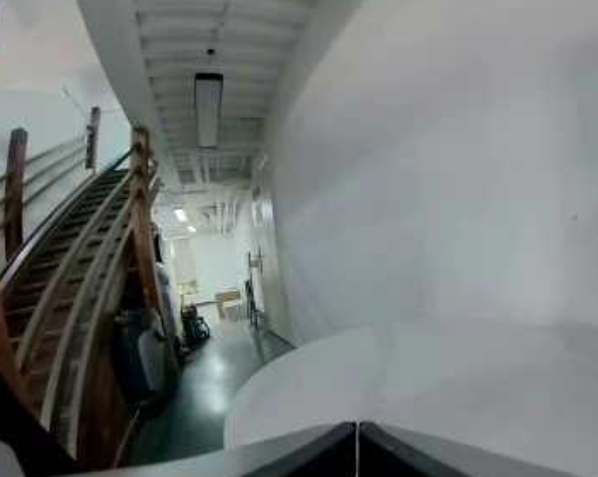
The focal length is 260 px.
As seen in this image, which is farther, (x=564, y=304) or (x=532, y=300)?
(x=532, y=300)

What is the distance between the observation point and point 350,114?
962mm

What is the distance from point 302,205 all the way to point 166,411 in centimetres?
145.8

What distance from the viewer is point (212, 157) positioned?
3047 millimetres

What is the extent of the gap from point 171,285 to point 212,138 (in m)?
1.365

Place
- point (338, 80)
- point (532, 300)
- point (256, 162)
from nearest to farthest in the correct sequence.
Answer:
point (532, 300) < point (338, 80) < point (256, 162)

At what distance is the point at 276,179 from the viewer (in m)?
2.057

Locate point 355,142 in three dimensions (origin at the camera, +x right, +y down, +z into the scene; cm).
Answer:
(19.4, -36.0, 94.7)

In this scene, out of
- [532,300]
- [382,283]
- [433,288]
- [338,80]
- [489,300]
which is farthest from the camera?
[338,80]

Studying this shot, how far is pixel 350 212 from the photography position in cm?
101.7

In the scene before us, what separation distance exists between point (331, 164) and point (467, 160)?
699 millimetres

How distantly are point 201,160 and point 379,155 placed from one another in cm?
270.0

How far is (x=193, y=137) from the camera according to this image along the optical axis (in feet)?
8.680

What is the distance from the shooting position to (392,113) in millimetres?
731

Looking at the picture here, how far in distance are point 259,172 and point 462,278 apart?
2.424 metres

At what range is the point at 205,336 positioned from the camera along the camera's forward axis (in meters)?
3.015

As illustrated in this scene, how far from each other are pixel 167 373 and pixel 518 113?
82.22 inches

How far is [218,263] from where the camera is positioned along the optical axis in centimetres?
394.2

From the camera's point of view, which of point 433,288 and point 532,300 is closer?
point 532,300

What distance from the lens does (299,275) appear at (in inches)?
67.50

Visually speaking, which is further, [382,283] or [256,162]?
[256,162]

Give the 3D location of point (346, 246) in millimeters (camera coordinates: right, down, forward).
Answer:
(194, 28, 1062)

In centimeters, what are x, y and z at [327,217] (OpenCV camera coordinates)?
(13.1, -10.1, 121.7)
